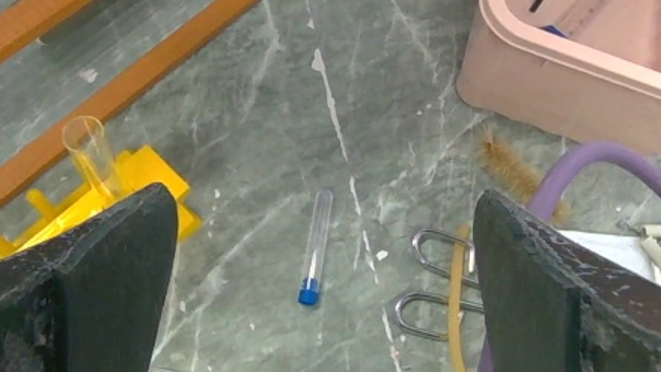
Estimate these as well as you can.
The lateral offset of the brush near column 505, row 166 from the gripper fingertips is 12.7 centimetres right.
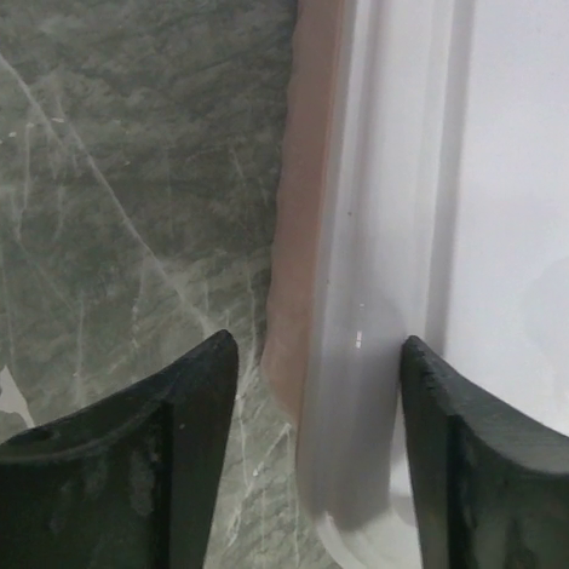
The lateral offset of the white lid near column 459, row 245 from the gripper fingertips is 4.0 centimetres right.
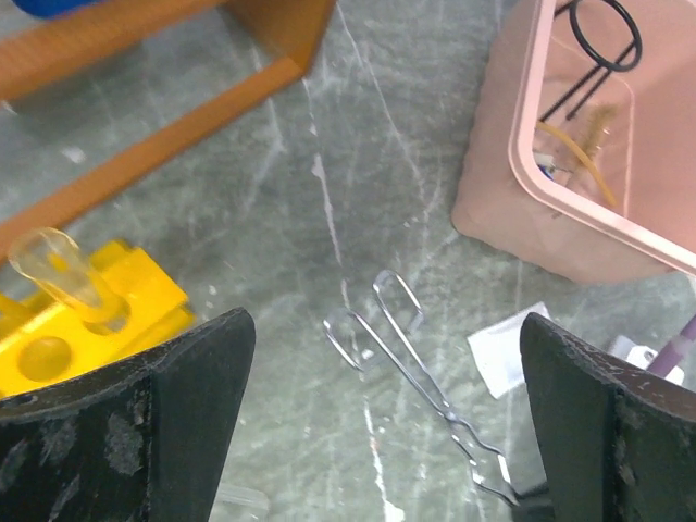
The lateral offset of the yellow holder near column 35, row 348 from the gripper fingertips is 17.3 centimetres left.
